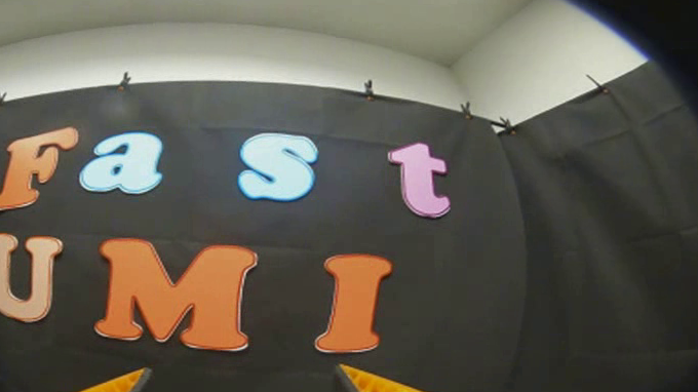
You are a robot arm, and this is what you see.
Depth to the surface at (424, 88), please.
Estimated at 223.4 cm.
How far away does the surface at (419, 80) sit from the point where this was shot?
224.7 cm.
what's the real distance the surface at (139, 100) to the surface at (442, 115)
It comes to 93.6 cm.
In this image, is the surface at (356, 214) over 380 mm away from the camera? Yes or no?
Yes.
